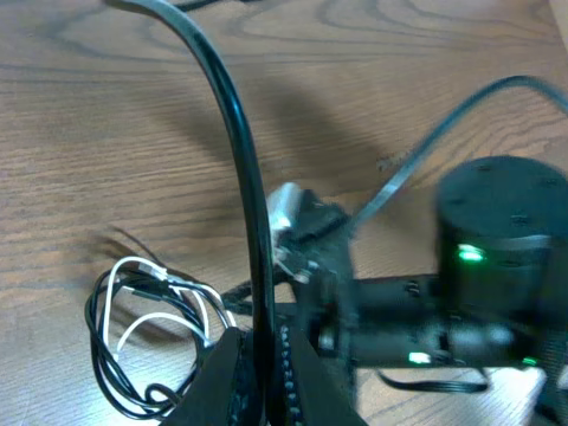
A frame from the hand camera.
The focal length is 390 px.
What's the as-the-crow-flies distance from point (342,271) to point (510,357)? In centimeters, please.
9.9 cm
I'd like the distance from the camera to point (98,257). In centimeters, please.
35.2 cm
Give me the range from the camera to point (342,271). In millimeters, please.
230 mm
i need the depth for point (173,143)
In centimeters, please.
40.1 cm
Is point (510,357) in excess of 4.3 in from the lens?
Yep
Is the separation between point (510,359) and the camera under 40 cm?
Yep
